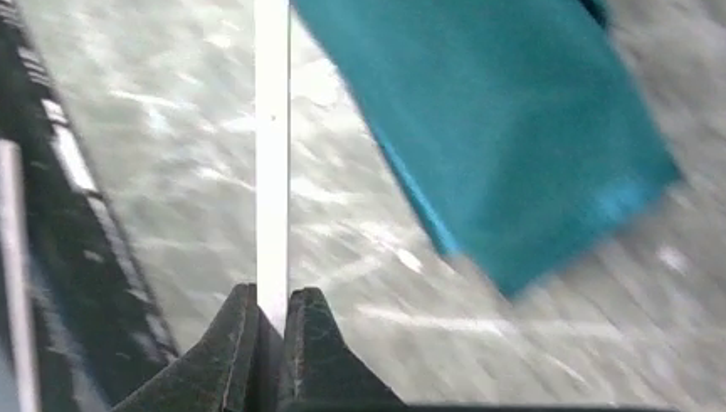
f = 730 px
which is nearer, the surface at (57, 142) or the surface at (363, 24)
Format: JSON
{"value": "surface at (363, 24)"}
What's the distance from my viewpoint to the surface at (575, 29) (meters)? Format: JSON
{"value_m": 0.23}
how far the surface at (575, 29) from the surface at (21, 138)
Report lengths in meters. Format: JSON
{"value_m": 0.27}
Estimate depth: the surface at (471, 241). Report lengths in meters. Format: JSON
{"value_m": 0.25}
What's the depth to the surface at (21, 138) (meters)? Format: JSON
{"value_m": 0.36}
